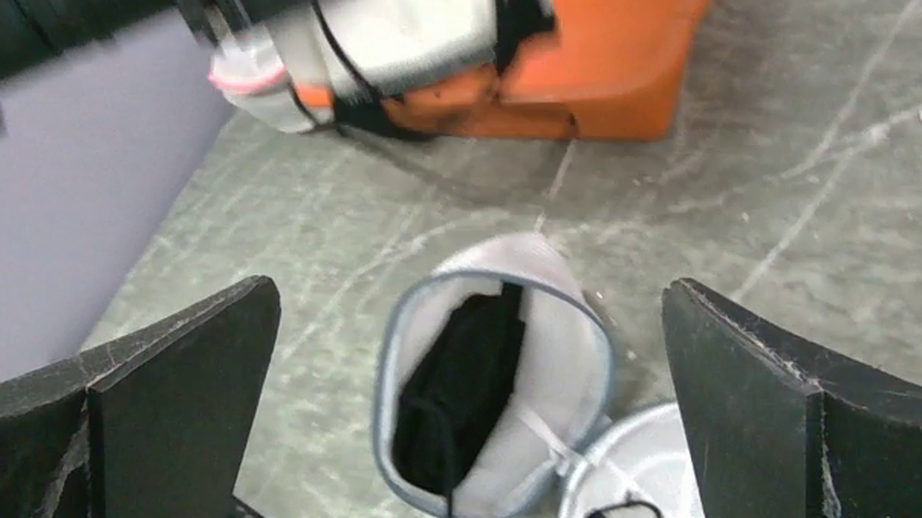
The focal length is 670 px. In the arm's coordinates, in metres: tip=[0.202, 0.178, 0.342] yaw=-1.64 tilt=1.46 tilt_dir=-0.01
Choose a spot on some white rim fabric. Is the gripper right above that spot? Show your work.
White rim fabric: pixel (566, 359)
Where the gripper would land: (735, 505)
Gap right in the picture ≈ -0.087 m
Gap up in the picture ≈ 0.092 m
Picture right, in the arm's axes = (cos(yaw), sin(yaw)) = (cos(-1.64), sin(-1.64)) = (-0.069, -0.998)
Picture up, in the arm's axes = (-sin(yaw), cos(yaw)) = (0.998, -0.069)
Move = gap right × picture right + gap up × picture up = -0.087 × (-0.069, -0.998) + 0.092 × (0.998, -0.069) = (0.098, 0.080) m
Target = tip + move = (0.202, 0.178) + (0.098, 0.080) = (0.300, 0.258) m
Length of the move = √(0.098² + 0.080²) = 0.127 m
Lined up (within 0.02 m)? 0.127 ≥ 0.02, so no
